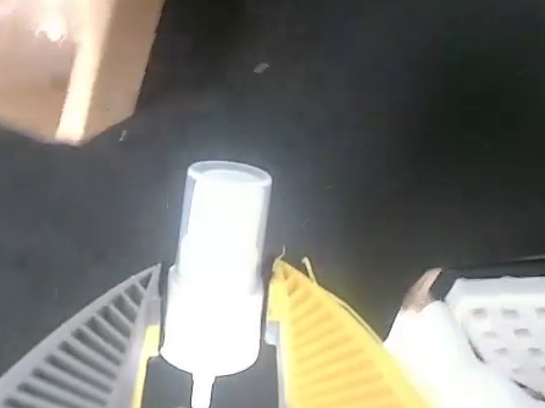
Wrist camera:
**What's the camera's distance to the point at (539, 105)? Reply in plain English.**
19.8 cm from the camera.

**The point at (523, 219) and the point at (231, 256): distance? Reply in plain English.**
Around 13.0 cm.

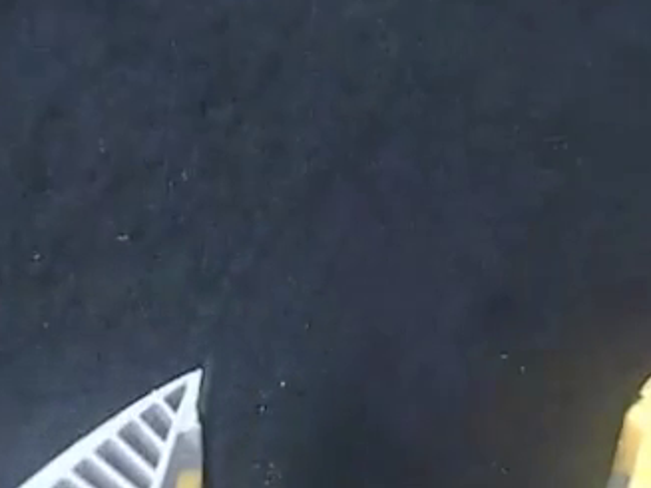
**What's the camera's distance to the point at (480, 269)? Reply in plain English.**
21.0 cm from the camera.

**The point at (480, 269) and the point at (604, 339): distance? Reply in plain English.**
Around 3.3 cm.

